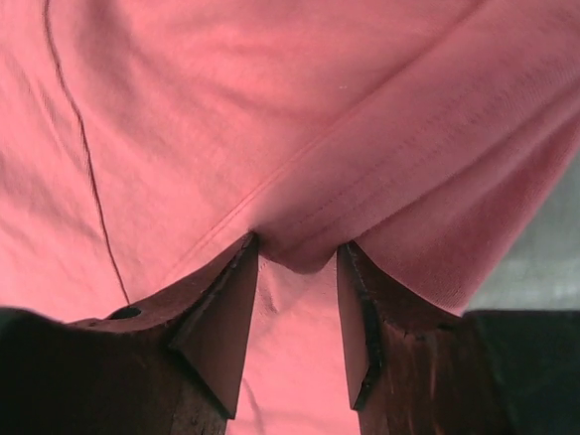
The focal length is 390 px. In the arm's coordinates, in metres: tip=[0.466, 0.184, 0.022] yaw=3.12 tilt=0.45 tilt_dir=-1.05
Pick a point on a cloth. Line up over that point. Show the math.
Cloth: pixel (397, 106)
Where the gripper would land: (296, 242)
Error right in the picture ≈ 0.033 m
Error up in the picture ≈ 0.055 m
Picture right, in the arm's axes = (cos(yaw), sin(yaw)) = (cos(3.12), sin(3.12)) = (-1.000, 0.022)
Picture up, in the arm's axes = (-sin(yaw), cos(yaw)) = (-0.022, -1.000)
Move = error right · picture right + error up · picture up = 0.033 · (-1.000, 0.022) + 0.055 · (-0.022, -1.000) = (-0.034, -0.054) m
Target = tip + move = (0.466, 0.184) + (-0.034, -0.054) = (0.432, 0.130) m
Distance to move = √((-0.034)² + (-0.054)²) = 0.064 m
Lined up already (within 0.02 m)? 0.064 ≥ 0.02, so no
